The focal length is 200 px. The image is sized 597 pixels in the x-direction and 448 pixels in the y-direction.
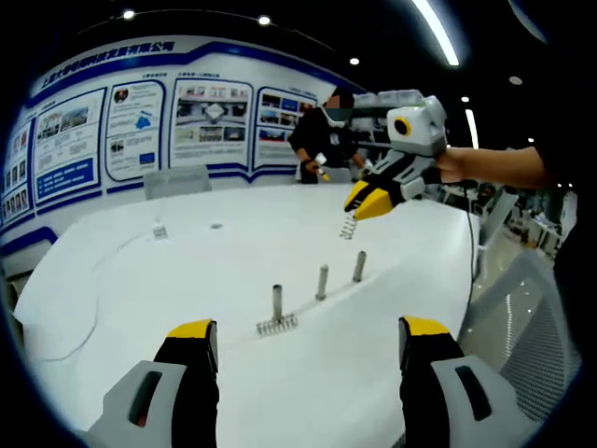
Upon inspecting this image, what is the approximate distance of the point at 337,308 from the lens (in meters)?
0.28

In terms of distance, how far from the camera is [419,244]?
0.53 m

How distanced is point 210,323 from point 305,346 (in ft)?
0.51

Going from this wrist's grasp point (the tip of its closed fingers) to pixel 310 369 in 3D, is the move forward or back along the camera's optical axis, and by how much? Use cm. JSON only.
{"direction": "forward", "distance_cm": 6.2}

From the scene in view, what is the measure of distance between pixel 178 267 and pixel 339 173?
154.2 centimetres

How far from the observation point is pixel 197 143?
1759mm

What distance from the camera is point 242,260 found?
38.1 centimetres

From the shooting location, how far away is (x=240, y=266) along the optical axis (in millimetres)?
362

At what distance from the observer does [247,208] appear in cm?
73.4

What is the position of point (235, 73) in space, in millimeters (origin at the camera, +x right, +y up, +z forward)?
(-805, 1808, 1672)

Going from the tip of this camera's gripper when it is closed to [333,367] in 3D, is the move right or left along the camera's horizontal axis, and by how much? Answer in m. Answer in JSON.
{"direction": "right", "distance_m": 0.029}

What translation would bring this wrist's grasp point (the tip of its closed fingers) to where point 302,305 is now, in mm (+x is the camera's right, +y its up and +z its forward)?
(-6, -56, 163)

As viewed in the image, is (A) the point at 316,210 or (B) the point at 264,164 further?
(B) the point at 264,164

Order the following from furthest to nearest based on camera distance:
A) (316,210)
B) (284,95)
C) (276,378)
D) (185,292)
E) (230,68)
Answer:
(284,95), (230,68), (316,210), (185,292), (276,378)

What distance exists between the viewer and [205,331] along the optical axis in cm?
8.4

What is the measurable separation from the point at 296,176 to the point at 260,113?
3.370ft

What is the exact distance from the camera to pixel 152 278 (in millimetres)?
278

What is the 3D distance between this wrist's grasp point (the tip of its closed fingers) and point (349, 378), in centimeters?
12.3

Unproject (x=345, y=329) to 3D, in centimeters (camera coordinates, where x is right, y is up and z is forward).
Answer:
(5.5, -13.5, 23.8)

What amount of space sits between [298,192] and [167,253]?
815mm

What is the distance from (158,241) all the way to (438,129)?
0.62 meters

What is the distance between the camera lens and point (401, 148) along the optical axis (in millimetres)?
245

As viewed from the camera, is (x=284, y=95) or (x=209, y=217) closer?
(x=209, y=217)

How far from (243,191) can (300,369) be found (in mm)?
986

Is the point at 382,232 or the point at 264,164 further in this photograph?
the point at 264,164

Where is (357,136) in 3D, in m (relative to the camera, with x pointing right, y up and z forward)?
(0.679, 1.173, 2.273)

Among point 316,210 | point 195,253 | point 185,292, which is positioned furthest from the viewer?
point 316,210
